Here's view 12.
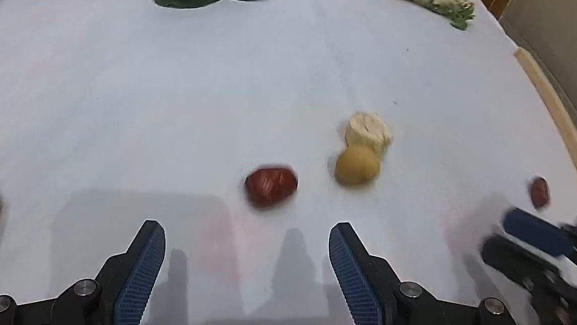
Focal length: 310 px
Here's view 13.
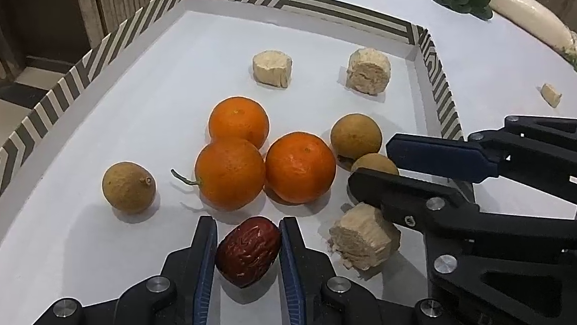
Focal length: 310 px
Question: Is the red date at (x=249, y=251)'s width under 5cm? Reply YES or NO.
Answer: YES

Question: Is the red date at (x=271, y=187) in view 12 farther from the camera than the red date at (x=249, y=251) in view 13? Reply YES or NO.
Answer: YES

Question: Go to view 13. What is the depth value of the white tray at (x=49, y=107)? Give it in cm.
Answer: 14.7

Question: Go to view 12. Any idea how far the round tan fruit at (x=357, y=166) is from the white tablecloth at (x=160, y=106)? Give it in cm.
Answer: 12.7

